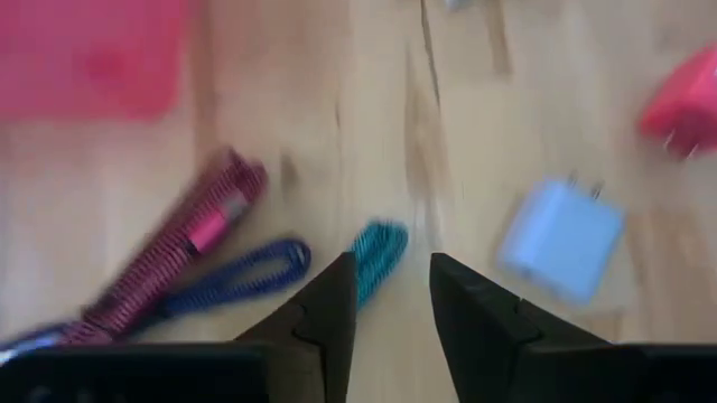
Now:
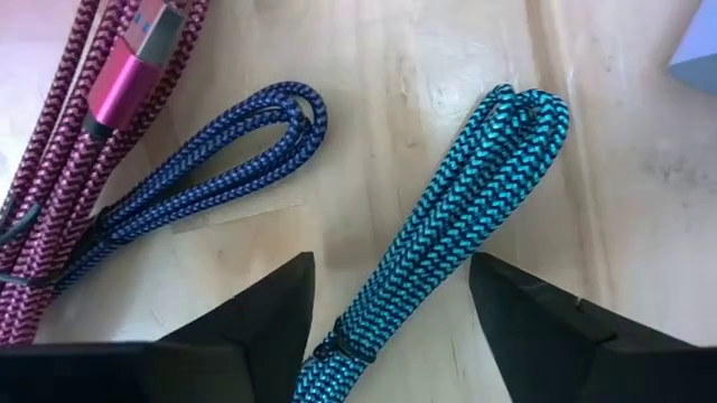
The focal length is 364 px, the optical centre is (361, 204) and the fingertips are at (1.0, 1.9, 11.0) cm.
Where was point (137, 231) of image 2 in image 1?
[180, 310]
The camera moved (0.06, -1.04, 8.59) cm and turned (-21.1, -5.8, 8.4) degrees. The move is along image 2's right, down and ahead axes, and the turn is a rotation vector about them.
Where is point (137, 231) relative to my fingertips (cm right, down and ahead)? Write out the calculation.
Same point in image 1: (180, 310)
Lens distortion: small
Corrected for the turn = (180, 310) rotated by (21.1, 5.8, -8.4) degrees = (237, 192)
Shift in x = 237 - 137 = 100 px
Pixels from centre = 237 - 361 = -124 px
Depth = (focal length · move right - pixels from centre · move ahead) / shift = (364 · 0.06 - (-124) · 8.59) / 100 = (21.84 - (-1065.16)) / 100 = 1087 / 100 = 10.9 cm
Right of the camera = (x - centre x) · depth / focal length = (137 - 361) · 10.9 / 364 = -6.7 cm
Down from the camera = (y - centre y) · depth / focal length = (231 - 204) · 10.9 / 364 = 0.8 cm
Offset = (right, down, depth) - fingertips = (-6.7, 0.8, 10.9) - (1.0, 1.9, 11.0) = (-7.7, -1.1, -0.1) cm
Would the fingertips close on that exact spot? no
